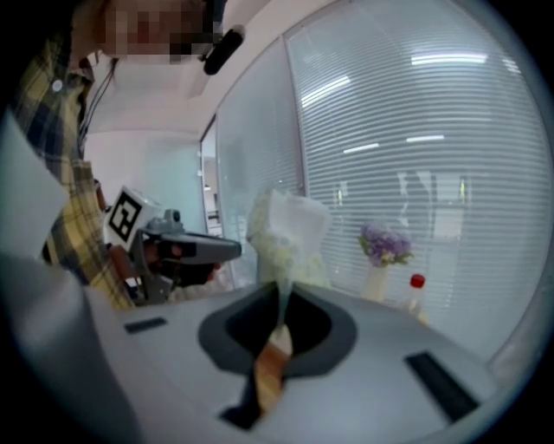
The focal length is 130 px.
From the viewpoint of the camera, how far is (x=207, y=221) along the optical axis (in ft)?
6.877

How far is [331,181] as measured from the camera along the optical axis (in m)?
0.507

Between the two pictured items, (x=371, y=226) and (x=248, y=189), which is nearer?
(x=371, y=226)

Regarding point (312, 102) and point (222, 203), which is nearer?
point (312, 102)

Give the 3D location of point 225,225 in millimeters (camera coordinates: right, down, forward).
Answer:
(-572, 78, 1332)

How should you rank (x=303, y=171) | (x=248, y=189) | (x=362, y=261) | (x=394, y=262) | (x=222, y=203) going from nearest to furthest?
(x=394, y=262), (x=362, y=261), (x=303, y=171), (x=248, y=189), (x=222, y=203)

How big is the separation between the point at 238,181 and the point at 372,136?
947 mm

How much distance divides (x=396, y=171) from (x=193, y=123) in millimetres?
2893

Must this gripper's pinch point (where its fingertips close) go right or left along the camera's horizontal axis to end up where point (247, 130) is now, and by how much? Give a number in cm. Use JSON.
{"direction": "left", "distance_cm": 23.5}

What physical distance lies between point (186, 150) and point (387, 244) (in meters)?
2.663

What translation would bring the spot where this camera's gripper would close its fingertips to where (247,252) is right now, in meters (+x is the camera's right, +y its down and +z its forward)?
(-0.269, 0.251, 0.983)

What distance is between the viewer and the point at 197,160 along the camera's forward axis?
6.341 ft

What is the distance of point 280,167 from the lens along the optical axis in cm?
68.7

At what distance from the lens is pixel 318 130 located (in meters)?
0.503

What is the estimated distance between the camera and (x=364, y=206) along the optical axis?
424 mm

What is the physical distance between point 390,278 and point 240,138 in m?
1.278

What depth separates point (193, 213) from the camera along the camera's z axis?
1.930 metres

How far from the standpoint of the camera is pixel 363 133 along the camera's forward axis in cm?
37.9

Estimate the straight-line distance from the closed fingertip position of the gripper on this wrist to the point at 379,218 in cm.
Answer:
45.9

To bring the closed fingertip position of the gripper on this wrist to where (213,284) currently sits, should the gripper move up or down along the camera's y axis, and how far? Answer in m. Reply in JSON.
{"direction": "down", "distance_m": 0.984}

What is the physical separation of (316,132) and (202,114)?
265.2 cm

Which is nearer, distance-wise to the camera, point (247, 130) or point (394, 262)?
point (394, 262)

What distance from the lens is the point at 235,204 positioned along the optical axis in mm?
1109

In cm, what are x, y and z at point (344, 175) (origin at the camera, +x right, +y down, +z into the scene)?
(25.6, -16.4, 46.2)

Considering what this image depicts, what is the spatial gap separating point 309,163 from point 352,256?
1.457ft

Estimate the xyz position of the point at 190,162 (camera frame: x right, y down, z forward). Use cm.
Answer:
(-149.6, -92.7, 184.6)

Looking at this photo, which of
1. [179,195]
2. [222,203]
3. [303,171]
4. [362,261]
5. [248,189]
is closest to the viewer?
[362,261]
